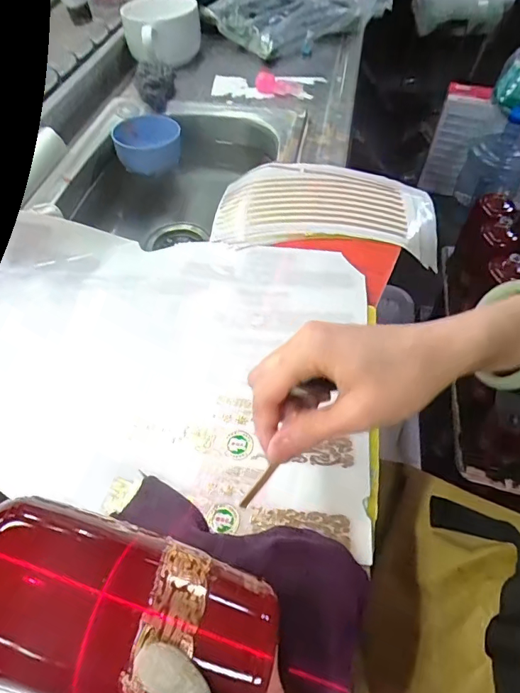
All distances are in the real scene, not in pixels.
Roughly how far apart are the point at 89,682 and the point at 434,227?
55.5 centimetres

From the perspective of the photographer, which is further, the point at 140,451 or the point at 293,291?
the point at 293,291

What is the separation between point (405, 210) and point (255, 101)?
0.38m

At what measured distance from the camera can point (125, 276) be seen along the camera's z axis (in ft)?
1.70

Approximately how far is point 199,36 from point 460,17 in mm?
1852

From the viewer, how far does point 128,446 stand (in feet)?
1.29

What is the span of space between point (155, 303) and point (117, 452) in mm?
175

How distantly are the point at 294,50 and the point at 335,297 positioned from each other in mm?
698

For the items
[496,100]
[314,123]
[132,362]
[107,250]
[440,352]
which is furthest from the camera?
[496,100]

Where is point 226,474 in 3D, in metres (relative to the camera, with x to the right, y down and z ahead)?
(-0.027, 0.103, 0.372)

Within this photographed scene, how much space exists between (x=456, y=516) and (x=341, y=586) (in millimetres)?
163

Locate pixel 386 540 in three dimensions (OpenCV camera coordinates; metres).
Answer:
(0.118, 0.181, 0.437)

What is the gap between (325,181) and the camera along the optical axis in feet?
2.02

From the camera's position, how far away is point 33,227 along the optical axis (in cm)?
50.9

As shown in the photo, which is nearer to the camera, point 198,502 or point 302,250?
point 198,502

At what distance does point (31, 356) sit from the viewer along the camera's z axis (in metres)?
0.47

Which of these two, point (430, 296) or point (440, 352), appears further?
point (430, 296)

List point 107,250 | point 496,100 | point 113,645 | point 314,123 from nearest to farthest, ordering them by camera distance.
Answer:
point 113,645 < point 107,250 < point 314,123 < point 496,100

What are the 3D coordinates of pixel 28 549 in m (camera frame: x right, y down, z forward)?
(-0.122, 0.106, 0.239)

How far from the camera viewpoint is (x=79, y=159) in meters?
0.70

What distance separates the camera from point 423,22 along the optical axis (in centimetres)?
206.5

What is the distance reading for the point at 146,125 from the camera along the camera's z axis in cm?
77.1

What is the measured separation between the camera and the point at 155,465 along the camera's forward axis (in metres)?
0.38
